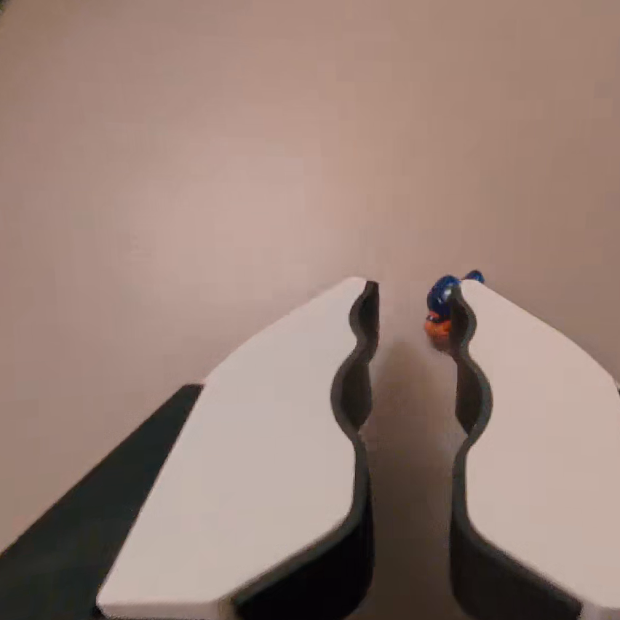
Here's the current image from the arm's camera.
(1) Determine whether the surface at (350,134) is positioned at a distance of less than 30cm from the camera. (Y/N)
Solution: Y
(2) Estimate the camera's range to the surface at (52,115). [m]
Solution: It's 0.200m away.
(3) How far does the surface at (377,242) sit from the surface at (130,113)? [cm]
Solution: I get 8.7cm.
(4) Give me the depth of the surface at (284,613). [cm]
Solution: 6.8cm, roughly.
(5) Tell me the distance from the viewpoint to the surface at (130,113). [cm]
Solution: 19.6cm.
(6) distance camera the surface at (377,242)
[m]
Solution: Maybe 0.171m.
